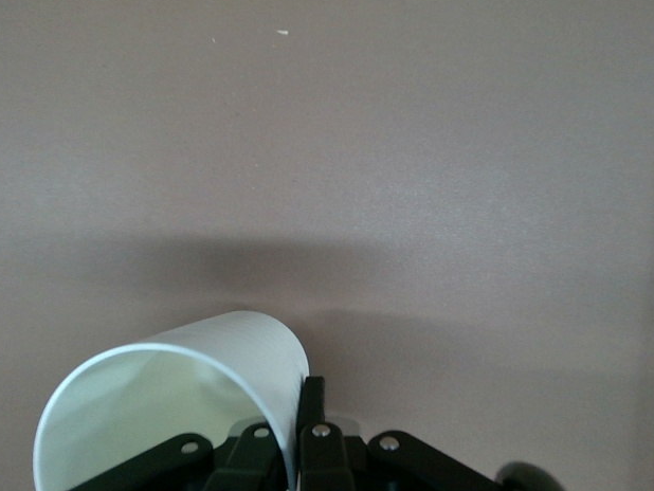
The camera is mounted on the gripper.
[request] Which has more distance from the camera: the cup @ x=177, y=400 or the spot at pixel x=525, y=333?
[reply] spot at pixel x=525, y=333
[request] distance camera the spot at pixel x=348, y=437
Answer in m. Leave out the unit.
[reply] 0.12
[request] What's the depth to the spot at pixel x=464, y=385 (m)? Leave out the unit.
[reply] 0.22
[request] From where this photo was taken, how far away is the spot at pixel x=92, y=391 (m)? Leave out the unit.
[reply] 0.13
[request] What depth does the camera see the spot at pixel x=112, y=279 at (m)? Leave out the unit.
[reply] 0.23
